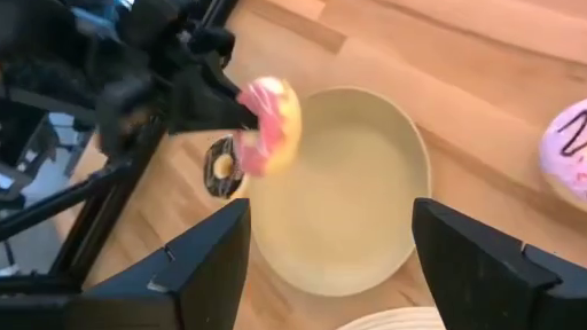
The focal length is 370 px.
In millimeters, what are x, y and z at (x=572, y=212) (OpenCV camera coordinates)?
(201, 34, 261)

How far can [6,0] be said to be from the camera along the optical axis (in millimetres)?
242

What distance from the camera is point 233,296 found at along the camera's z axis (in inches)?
3.47

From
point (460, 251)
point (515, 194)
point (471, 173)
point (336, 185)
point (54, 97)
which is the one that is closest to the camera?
point (460, 251)

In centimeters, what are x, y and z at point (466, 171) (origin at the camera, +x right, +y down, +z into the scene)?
(14.4, 0.5, 30.8)

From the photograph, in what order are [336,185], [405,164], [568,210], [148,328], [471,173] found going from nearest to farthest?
[148,328], [568,210], [471,173], [405,164], [336,185]

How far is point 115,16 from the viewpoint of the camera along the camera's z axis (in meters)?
0.30

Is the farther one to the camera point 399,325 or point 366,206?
point 366,206

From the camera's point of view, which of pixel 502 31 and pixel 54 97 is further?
pixel 54 97

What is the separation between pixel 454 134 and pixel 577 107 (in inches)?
3.58

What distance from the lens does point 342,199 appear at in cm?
36.9

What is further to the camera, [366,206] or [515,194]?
[366,206]

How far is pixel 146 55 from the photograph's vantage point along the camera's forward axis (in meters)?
0.31

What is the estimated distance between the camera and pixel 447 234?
0.280 feet

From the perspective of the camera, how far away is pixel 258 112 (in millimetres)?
319

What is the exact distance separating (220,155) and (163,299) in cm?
39.6

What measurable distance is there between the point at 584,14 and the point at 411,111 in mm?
150

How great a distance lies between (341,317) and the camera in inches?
13.82

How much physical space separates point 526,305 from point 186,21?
1.052 ft

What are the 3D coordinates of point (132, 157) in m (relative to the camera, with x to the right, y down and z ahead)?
(-0.237, -0.011, 0.556)

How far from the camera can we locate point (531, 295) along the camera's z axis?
6.0 centimetres

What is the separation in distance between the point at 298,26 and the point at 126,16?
0.21 metres

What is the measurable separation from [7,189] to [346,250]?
1.97 m
